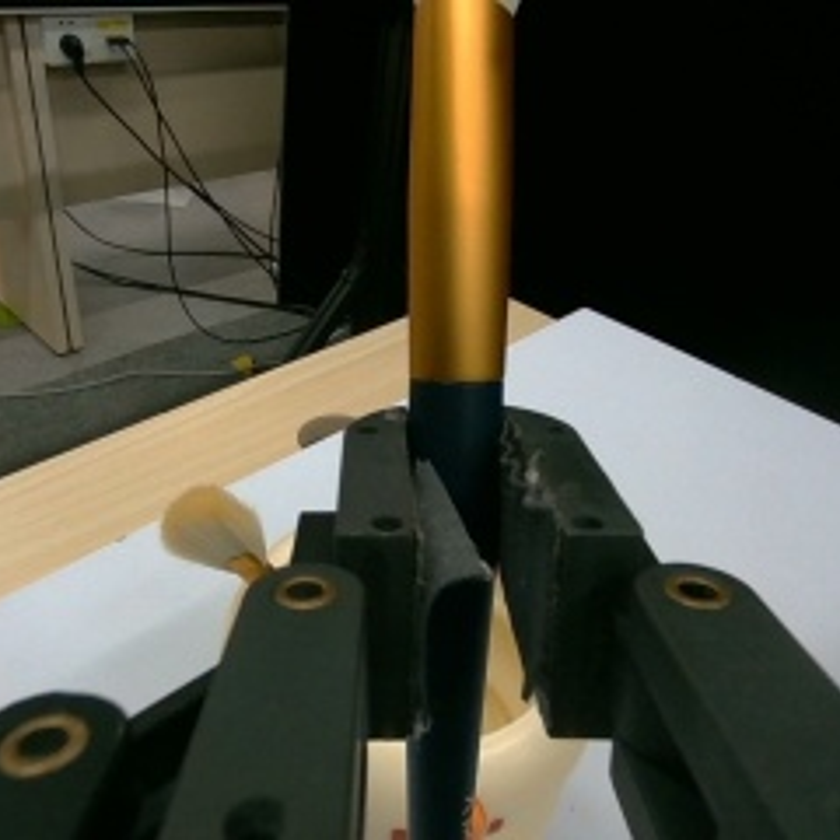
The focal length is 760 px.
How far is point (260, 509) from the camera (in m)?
0.378
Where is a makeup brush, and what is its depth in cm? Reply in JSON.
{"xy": [208, 523], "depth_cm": 18.0}
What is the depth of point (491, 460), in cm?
9.4
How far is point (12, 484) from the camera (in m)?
0.398
